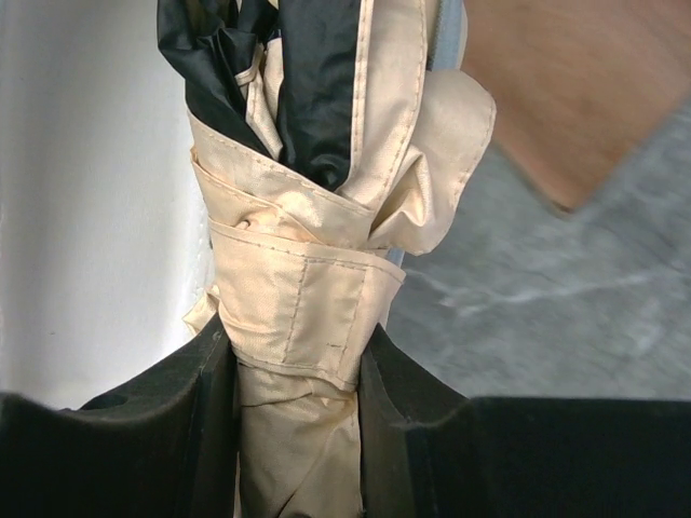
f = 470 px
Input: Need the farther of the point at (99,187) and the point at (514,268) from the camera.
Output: the point at (514,268)
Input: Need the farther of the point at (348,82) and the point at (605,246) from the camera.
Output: the point at (605,246)
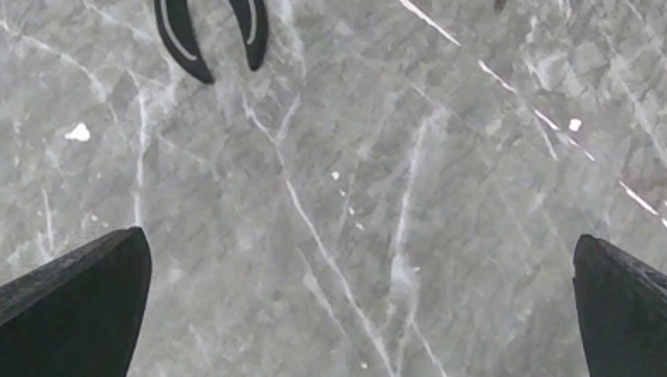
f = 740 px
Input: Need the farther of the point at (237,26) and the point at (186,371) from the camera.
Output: the point at (237,26)
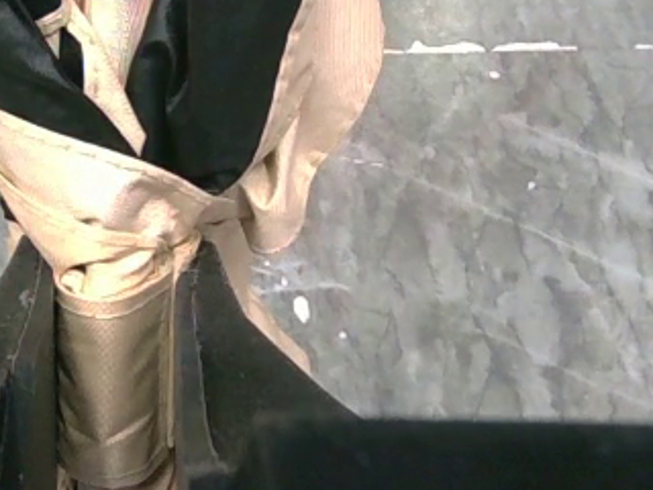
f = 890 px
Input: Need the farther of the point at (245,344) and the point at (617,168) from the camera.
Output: the point at (617,168)
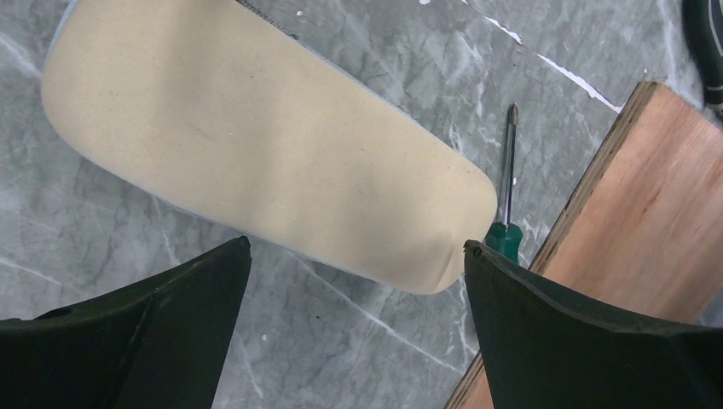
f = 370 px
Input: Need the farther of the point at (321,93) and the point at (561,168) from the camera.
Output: the point at (561,168)
